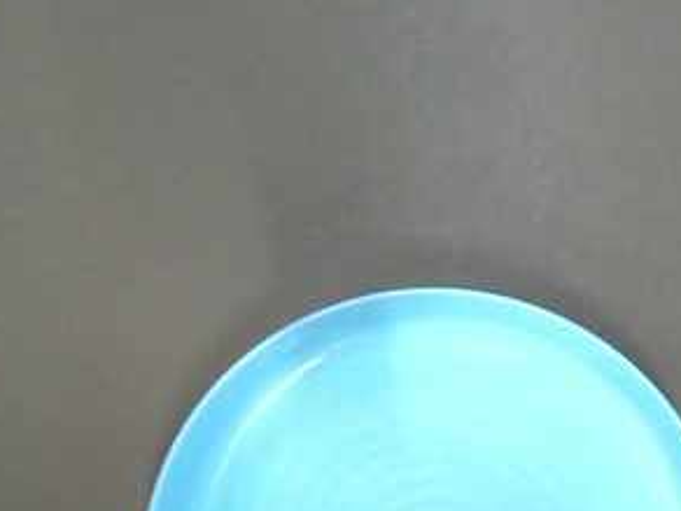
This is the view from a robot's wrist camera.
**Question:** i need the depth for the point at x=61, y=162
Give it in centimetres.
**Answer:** 32.0

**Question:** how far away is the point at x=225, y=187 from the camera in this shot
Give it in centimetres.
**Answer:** 31.1

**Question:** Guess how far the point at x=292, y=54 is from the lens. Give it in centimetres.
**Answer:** 31.2

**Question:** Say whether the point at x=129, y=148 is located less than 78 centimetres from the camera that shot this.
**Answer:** yep

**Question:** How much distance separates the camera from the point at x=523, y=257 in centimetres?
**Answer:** 29.5

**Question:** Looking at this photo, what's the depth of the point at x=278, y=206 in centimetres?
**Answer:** 30.8

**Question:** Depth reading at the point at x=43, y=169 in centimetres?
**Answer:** 32.1

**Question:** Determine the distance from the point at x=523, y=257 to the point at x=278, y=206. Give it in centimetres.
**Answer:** 8.3

